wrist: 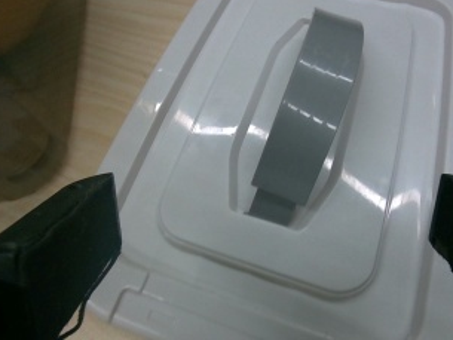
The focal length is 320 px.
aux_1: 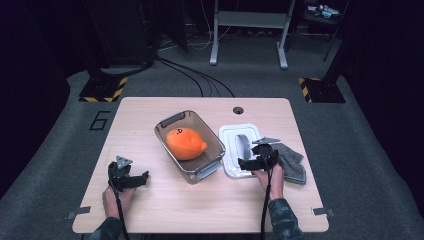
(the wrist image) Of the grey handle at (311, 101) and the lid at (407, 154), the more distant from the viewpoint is the lid.
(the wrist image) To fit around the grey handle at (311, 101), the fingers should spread 0.024 m.
